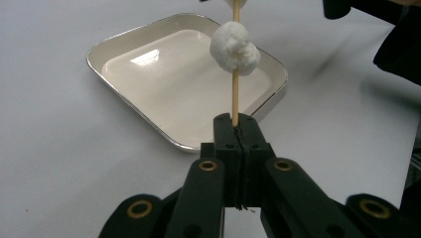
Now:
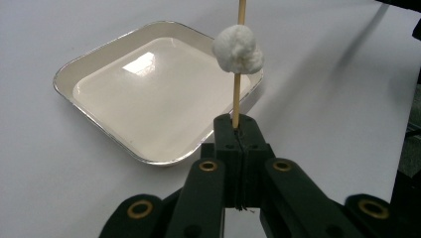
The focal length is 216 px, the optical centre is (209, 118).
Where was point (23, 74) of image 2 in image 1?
[50, 49]
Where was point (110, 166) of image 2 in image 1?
[140, 146]
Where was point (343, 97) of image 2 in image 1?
[359, 105]
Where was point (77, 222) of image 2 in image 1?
[110, 196]
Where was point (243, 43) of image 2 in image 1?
moved
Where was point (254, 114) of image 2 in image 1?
[278, 111]
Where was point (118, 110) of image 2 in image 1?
[147, 93]
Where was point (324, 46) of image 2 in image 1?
[341, 55]
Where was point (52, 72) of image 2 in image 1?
[79, 50]
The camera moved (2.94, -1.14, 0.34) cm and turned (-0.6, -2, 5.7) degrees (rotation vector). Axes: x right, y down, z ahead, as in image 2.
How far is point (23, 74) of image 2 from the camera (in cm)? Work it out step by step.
Same point in image 1: (50, 49)
Lens distortion: small
Corrected for the turn = (50, 49) rotated by (0.6, 2, -5.7) degrees = (55, 64)
Disparity in x = 55 - 23 = 32 px
Pixels from centre = 55 - 209 = -154 px
Depth = (focal length × move right - pixels from centre × move ahead) / disparity = (216 × 2.94 - (-154) × 0.34) / 32 = (635.04 - (-52.36)) / 32 = 687.4 / 32 = 21.5 cm
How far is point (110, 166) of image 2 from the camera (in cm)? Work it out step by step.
Same point in image 1: (140, 146)
Lens distortion: small
Corrected for the turn = (140, 146) rotated by (0.6, 2, -5.7) degrees = (151, 150)
Disparity in x = 151 - 110 = 41 px
Pixels from centre = 151 - 209 = -58 px
Depth = (focal length × move right - pixels from centre × move ahead) / disparity = (216 × 2.94 - (-58) × 0.34) / 41 = (635.04 - (-19.72)) / 41 = 654.76 / 41 = 16.0 cm
